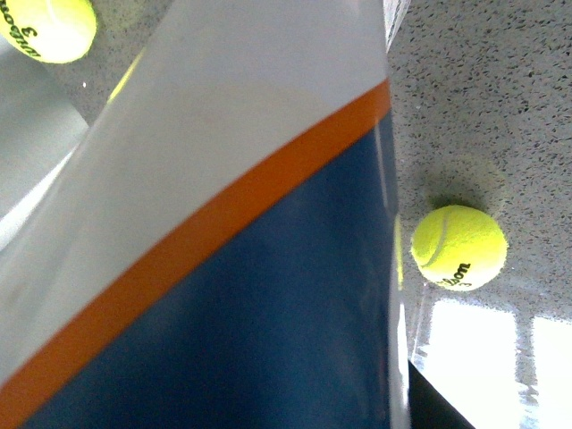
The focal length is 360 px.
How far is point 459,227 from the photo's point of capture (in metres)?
0.261

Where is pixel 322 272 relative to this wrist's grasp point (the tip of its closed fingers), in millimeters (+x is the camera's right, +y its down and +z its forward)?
(-1, -10, -27)

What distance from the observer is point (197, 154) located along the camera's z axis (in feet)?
0.275

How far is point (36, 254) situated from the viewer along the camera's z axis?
82 millimetres

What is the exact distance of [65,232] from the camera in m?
0.079

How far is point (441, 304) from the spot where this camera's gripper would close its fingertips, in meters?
0.354

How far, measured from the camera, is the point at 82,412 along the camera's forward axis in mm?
59

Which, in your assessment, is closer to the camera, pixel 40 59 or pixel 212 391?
pixel 212 391

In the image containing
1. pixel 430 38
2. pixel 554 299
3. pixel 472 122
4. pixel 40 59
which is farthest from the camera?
pixel 554 299

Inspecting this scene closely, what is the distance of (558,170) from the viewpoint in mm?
240

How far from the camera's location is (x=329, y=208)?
0.081 metres

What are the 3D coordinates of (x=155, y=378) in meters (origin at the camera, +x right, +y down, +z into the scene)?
(-0.022, 0.027, 0.061)

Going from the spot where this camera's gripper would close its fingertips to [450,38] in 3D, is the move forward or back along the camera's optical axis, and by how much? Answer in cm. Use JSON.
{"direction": "forward", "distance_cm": 10.5}

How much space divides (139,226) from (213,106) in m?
0.037

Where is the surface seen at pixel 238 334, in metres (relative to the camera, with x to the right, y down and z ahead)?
(-0.009, 0.021, 0.065)

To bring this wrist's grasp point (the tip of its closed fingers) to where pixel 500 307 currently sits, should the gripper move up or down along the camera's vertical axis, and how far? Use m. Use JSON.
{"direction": "down", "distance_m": 0.069}

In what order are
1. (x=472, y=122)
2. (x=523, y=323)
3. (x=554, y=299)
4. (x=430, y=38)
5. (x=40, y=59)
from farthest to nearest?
1. (x=523, y=323)
2. (x=554, y=299)
3. (x=40, y=59)
4. (x=472, y=122)
5. (x=430, y=38)

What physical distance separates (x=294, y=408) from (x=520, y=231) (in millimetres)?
300

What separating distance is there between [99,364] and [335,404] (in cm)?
4.2

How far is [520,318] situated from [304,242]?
0.392 meters

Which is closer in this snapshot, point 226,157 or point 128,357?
point 128,357

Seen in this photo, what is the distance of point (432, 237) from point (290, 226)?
22.6cm

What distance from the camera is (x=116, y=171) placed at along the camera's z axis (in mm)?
82

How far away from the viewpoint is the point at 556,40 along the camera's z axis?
18.9 cm

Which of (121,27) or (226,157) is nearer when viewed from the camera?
(226,157)

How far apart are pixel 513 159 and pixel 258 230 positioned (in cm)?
24.2

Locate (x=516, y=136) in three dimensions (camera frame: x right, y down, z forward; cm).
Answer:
(15.3, -5.5, 23.4)
